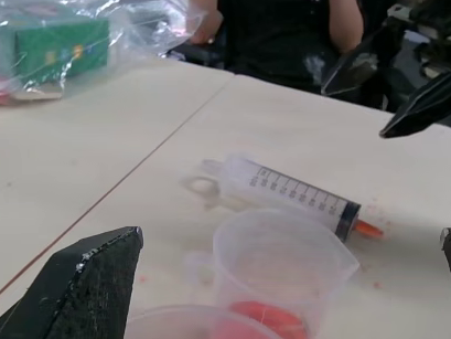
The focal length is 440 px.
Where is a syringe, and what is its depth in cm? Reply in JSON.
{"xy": [246, 180], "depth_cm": 38.4}
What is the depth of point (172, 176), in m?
0.42
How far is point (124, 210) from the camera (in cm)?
36.4
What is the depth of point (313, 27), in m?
1.07
